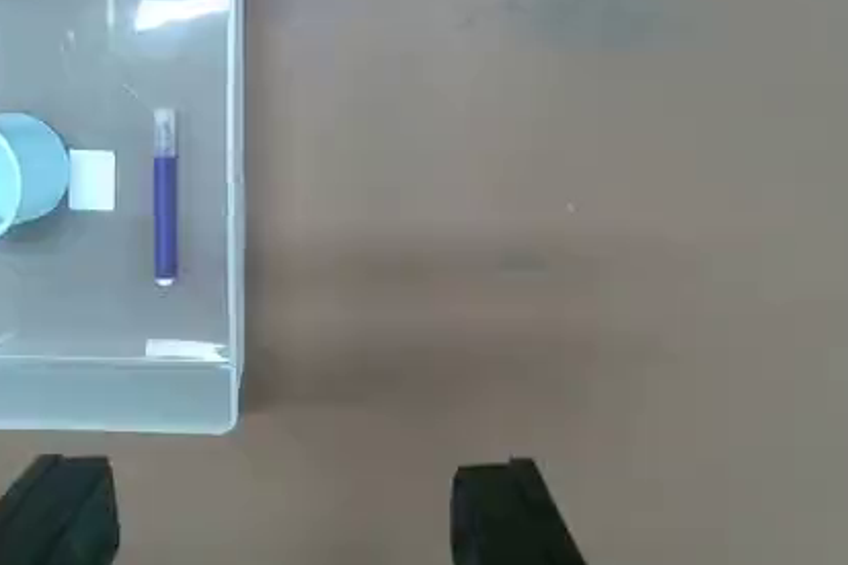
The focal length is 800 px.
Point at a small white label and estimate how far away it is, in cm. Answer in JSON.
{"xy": [91, 165], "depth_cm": 60.0}
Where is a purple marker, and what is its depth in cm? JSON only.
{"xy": [163, 118], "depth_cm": 59.4}
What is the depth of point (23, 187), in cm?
51.4
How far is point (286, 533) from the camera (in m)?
0.648
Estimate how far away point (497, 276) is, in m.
0.612
